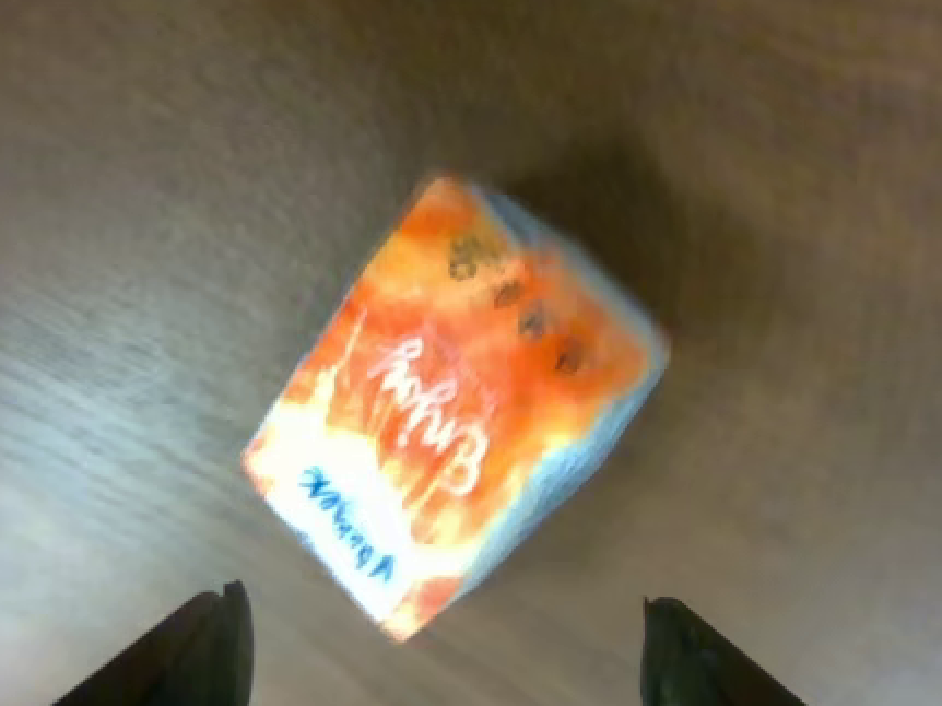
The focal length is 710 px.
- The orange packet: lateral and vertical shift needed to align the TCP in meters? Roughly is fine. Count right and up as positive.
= [0.01, 0.03]
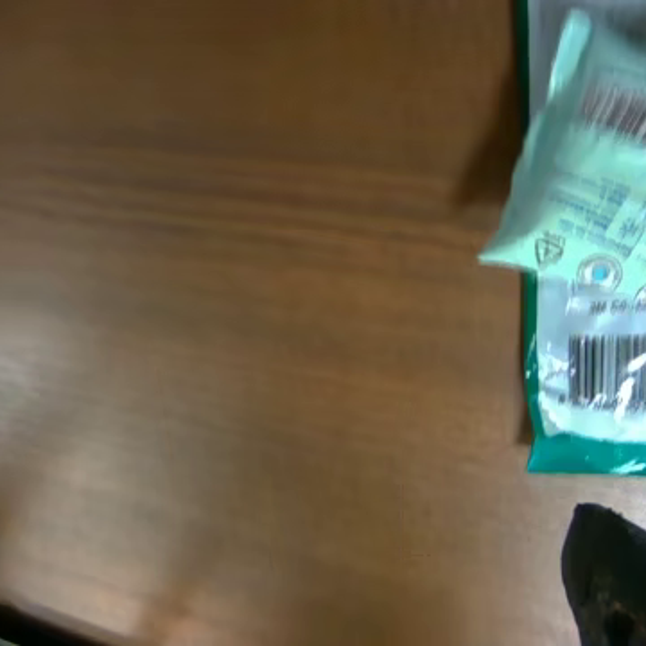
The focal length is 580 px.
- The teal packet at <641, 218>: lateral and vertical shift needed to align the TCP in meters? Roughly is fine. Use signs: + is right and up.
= [0.12, 0.03]
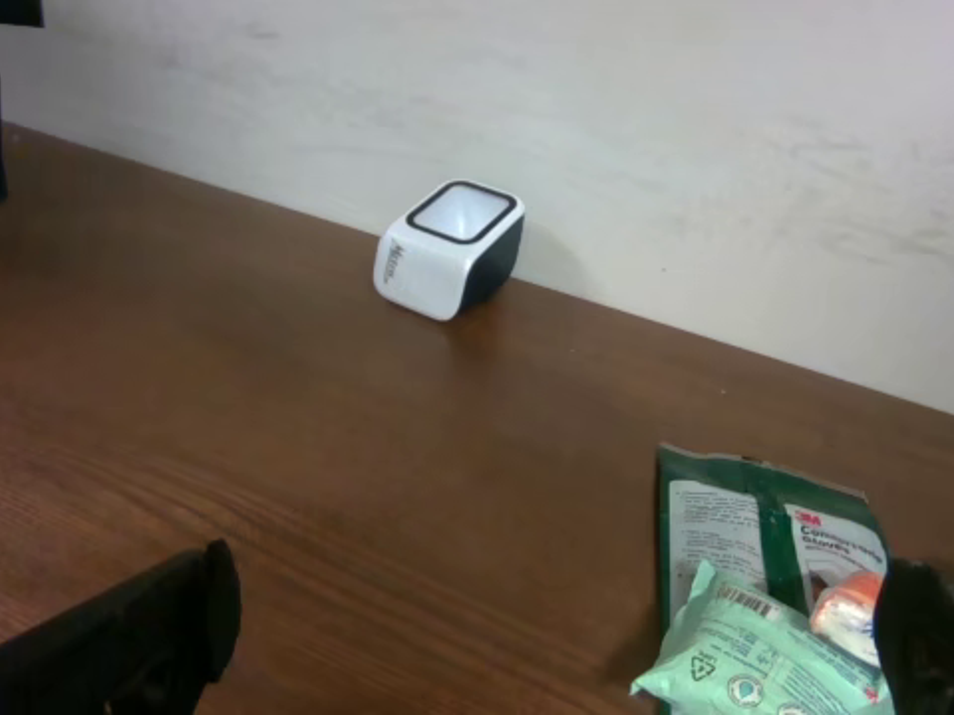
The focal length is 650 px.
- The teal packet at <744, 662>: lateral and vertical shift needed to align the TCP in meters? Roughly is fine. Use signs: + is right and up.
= [0.08, -0.14]
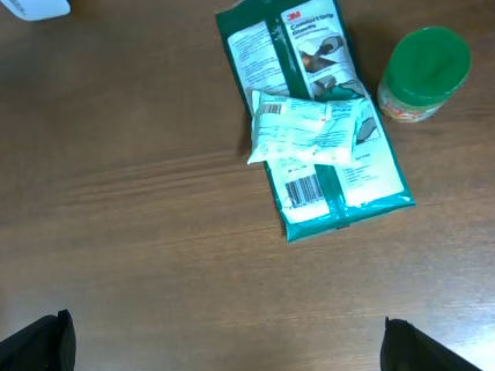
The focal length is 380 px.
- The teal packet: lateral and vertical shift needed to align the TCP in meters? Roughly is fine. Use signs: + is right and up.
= [0.08, 0.06]
